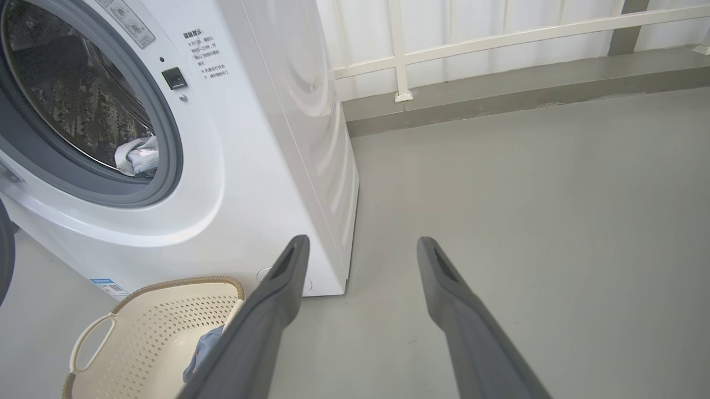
The camera sees the surface at x=195, y=317 at a depth of 54.0 cm.
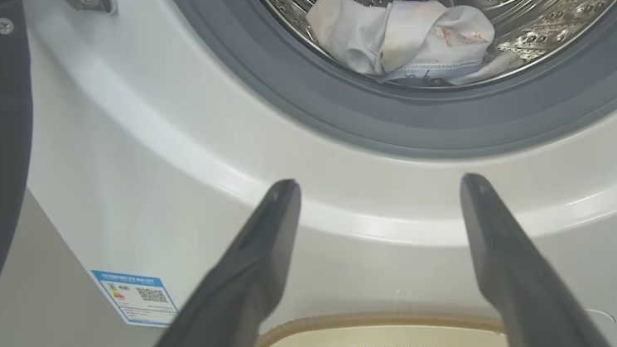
The camera sees the surface at x=137, y=164 at a depth of 29.5 cm.
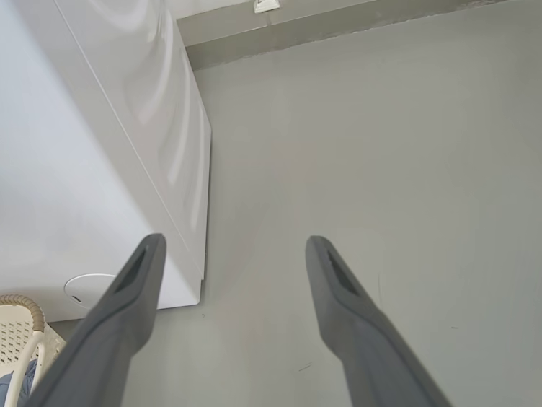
The camera sees the washing machine at x=52, y=109 at a depth of 23.4 cm.
